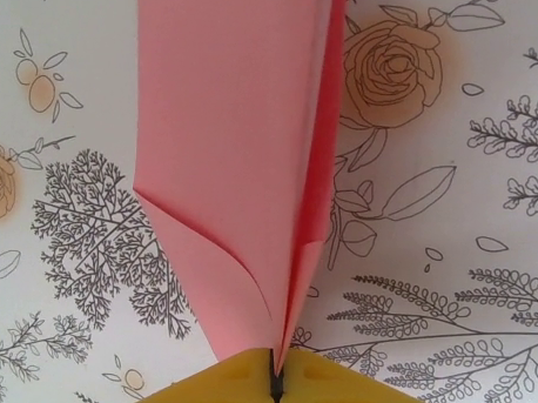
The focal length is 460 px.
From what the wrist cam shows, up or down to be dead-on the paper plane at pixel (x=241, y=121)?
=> up
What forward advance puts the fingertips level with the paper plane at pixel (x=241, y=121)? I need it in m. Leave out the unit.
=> 0.046
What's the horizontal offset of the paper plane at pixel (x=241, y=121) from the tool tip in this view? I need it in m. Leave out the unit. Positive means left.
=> 0.009
